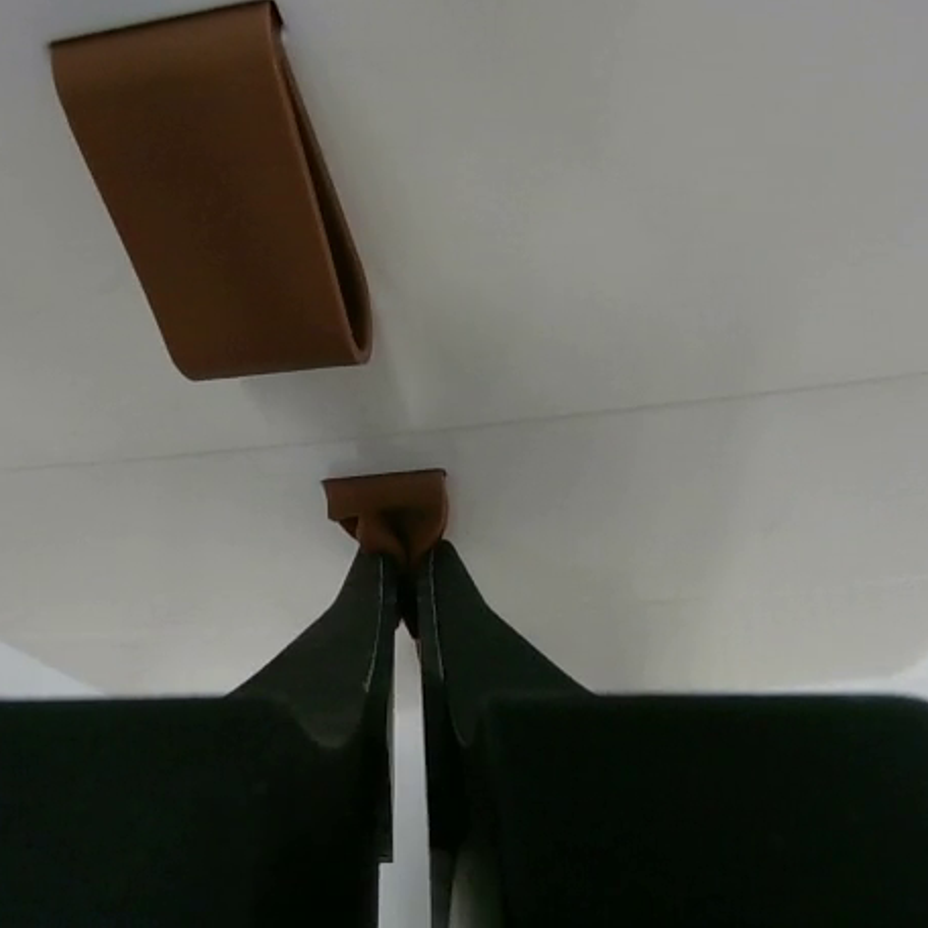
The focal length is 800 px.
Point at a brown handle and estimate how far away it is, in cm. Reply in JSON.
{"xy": [186, 114], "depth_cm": 7.2}
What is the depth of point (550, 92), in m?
0.076
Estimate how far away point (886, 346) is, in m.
0.101
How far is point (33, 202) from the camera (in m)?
0.086
